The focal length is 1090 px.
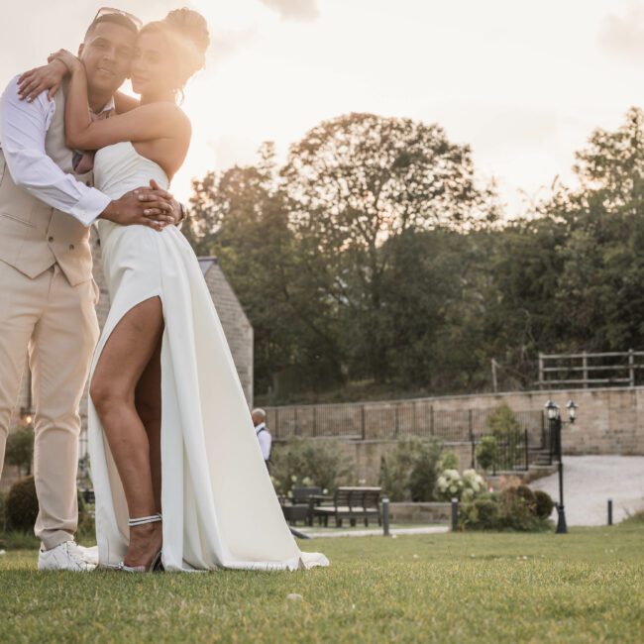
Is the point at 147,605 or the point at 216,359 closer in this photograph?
the point at 147,605

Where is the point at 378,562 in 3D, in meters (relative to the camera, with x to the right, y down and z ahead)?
(0.32, 1.36, 6.16)

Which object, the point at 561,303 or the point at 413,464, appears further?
the point at 561,303

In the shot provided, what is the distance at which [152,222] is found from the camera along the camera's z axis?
476 centimetres

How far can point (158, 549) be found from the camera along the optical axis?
450 cm

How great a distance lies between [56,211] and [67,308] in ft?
1.45

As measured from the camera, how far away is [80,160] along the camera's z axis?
5.04 meters

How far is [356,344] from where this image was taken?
51344 millimetres

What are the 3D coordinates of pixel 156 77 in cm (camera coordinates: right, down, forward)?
(-77, -113, 504)

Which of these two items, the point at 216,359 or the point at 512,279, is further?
the point at 512,279

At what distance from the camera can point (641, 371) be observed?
40.7 meters

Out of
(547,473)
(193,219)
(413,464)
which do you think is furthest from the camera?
(193,219)

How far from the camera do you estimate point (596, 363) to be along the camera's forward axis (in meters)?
42.3

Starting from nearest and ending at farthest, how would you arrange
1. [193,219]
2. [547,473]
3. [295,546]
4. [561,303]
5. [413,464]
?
[295,546] < [413,464] < [547,473] < [561,303] < [193,219]

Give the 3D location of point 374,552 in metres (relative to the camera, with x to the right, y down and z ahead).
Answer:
(0.66, 2.94, 13.90)

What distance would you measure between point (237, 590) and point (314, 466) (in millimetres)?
25861

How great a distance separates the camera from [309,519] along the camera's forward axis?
23.9 m

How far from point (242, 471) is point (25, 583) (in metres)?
1.06

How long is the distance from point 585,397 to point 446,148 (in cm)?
1830

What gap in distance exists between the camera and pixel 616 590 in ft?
12.5

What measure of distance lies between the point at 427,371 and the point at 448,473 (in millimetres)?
27012

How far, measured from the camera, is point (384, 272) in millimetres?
52188

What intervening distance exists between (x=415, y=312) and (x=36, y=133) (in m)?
46.8
